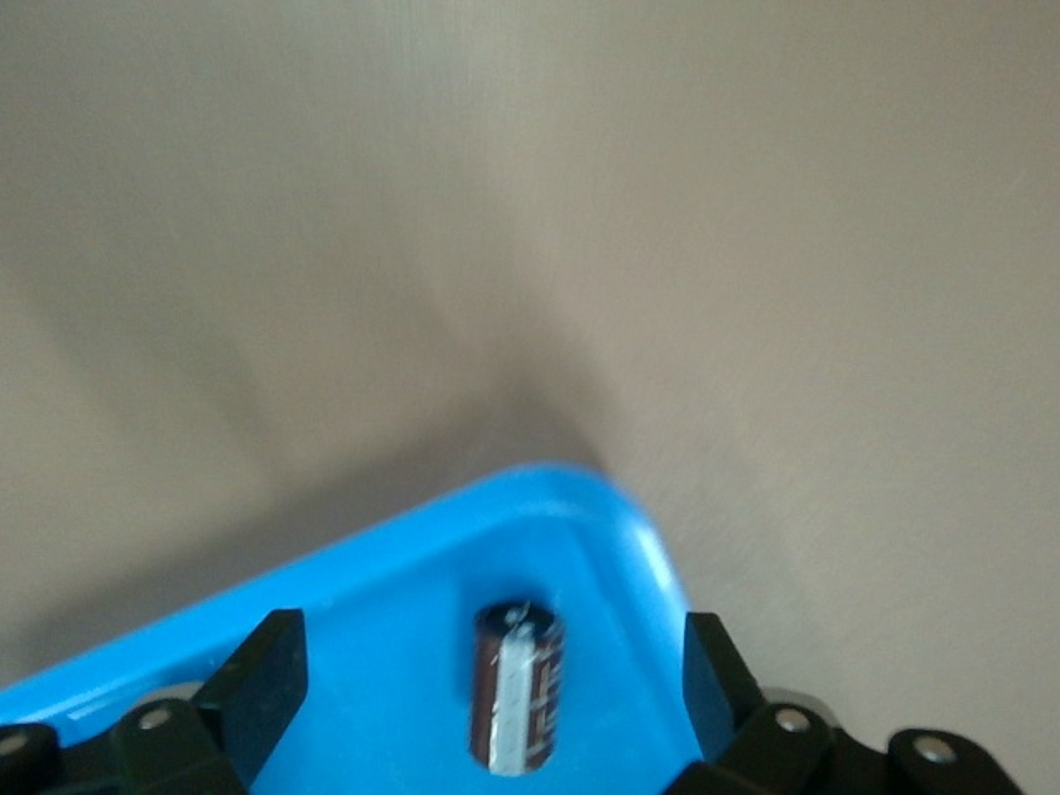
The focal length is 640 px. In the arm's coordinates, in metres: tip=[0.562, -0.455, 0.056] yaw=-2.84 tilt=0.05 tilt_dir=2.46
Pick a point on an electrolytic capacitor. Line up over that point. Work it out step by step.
Electrolytic capacitor: at (517, 633)
Where the gripper would land: (500, 566)
Offset right in the image ~ 0.005 m
Offset up in the image ~ -0.017 m
Image right, in the arm's axes = (cos(yaw), sin(yaw)) = (cos(-2.84), sin(-2.84)) = (-0.955, -0.297)
Image up, in the arm's axes = (-sin(yaw), cos(yaw)) = (0.297, -0.955)
Move = offset right * image right + offset up * image up = 0.005 * (-0.955, -0.297) + (-0.017) * (0.297, -0.955) = (-0.010, 0.015) m
Goal = tip + move = (0.562, -0.455) + (-0.010, 0.015) = (0.552, -0.440) m
Length of the move = sqrt((-0.010)**2 + 0.015**2) = 0.018 m
Lined up before the move (within 0.02 m)? 0.018 < 0.02, so yes
